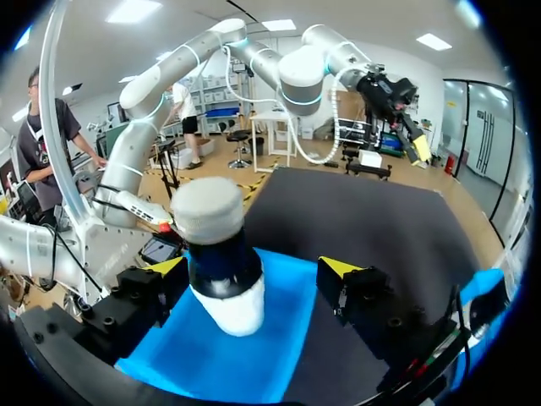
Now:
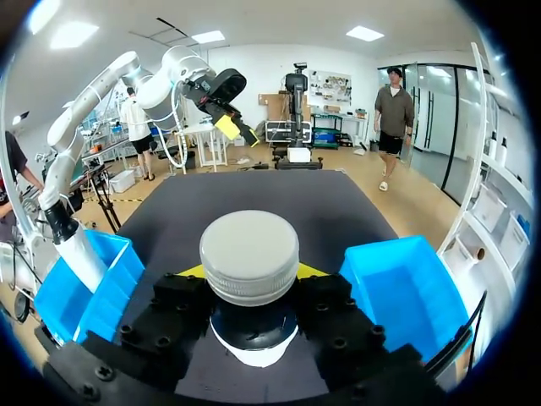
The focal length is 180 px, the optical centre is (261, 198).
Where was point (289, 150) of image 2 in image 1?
[361, 152]
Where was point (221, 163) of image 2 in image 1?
[290, 154]
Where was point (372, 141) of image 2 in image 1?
[434, 155]
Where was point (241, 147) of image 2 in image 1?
[309, 140]
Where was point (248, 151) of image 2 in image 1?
[317, 146]
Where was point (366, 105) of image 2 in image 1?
[431, 116]
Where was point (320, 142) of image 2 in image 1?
[387, 148]
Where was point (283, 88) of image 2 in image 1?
hidden
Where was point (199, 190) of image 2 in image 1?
[328, 193]
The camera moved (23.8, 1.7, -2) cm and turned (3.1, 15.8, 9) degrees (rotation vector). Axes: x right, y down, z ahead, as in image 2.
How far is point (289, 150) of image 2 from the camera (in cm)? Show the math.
In image 1: (361, 152)
Lens distortion: too large to triangulate
Depth by eye ≈ 241.4 cm
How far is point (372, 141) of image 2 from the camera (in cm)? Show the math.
In image 1: (434, 155)
Lens distortion: too large to triangulate
Depth by eye ≈ 351.7 cm
